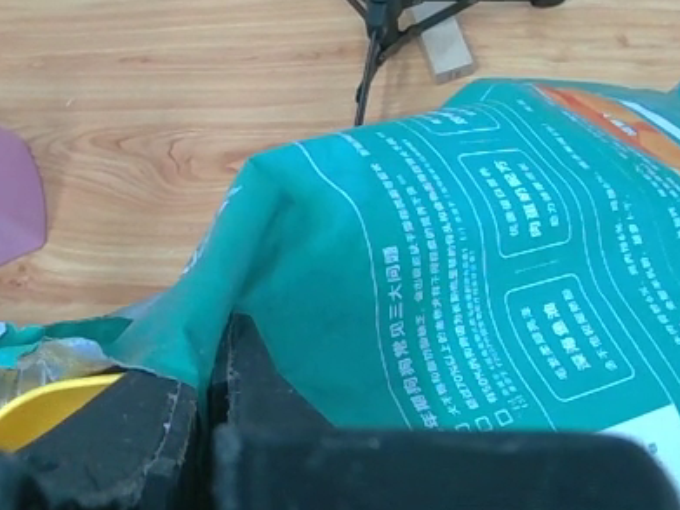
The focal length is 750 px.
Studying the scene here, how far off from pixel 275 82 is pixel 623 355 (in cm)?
39.0

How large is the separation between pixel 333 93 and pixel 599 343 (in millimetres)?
368

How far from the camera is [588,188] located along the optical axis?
0.585ft

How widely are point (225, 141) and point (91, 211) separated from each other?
0.104m

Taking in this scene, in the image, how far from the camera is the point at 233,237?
13.4cm

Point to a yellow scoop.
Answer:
(39, 408)

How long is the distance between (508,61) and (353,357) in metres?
0.388

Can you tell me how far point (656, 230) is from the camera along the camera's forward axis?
0.582 feet

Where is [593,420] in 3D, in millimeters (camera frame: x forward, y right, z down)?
(152, 48, 32)

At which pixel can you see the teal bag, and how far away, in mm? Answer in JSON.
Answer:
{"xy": [560, 289], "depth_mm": 162}

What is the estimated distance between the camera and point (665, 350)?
161 mm

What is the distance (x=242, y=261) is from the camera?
5.16 inches

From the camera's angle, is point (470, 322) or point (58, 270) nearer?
point (470, 322)

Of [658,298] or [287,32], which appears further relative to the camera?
[287,32]

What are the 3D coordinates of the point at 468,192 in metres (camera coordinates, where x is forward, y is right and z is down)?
(0.166, 0.027, -0.014)

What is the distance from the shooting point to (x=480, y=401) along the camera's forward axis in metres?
0.149

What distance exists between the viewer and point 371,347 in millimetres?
146

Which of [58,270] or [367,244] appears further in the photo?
[58,270]

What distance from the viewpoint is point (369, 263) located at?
14.9cm
